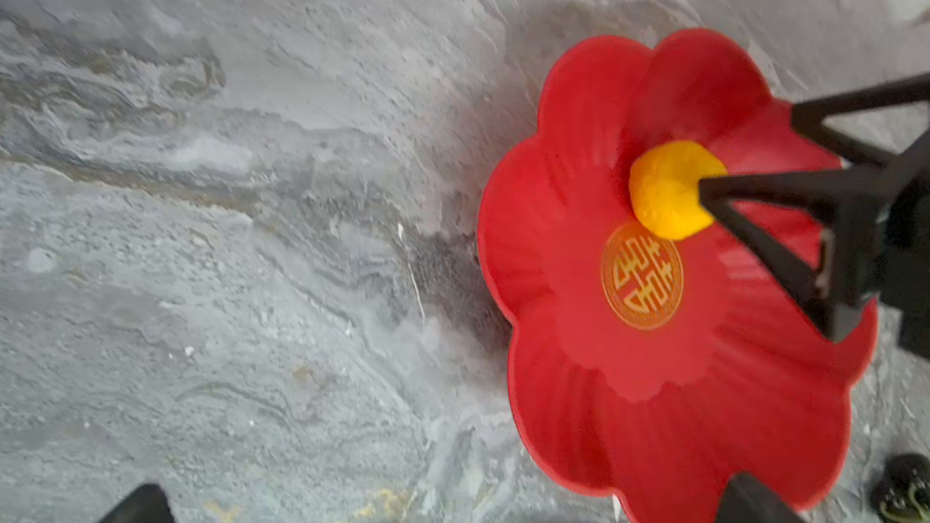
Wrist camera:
I want to add a text label beside the small yellow fruit at <669, 169> on its side facing the gripper. Should it go to the right or left of the small yellow fruit at <669, 169>?
A) right
B) left
Answer: B
Which side of the frame, left or right, holds the small yellow fruit at <669, 169>?
A) right
B) left
Answer: A
Suppose a sheet of paper hides the photo's right half. Would most of the red flower-shaped fruit bowl at <680, 379> be hidden?
A) no
B) yes
Answer: B
